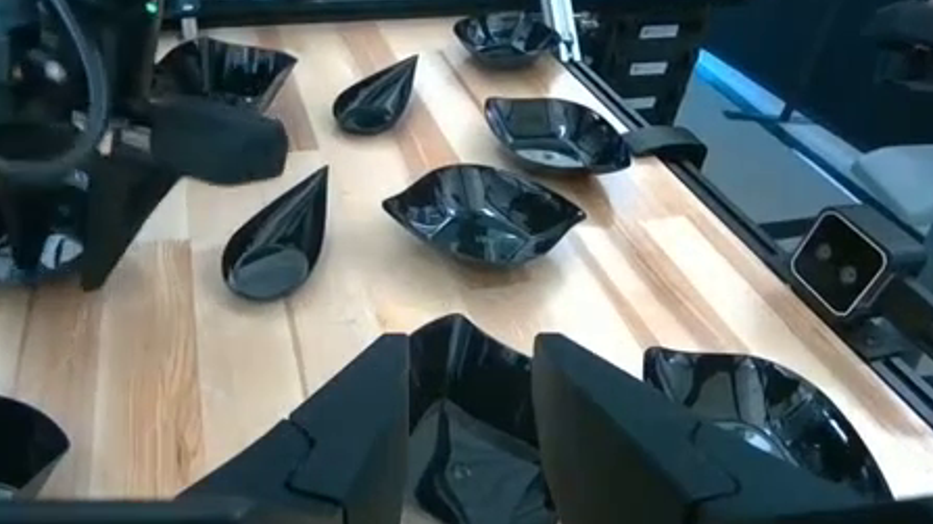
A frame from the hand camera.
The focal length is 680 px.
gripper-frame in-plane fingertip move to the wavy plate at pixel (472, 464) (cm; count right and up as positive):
(1.3, -11.8)
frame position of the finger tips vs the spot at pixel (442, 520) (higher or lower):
higher
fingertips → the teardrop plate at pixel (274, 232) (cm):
26.2
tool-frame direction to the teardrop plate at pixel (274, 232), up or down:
down
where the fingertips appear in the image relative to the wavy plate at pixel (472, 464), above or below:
above
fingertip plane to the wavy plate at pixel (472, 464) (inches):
5.1
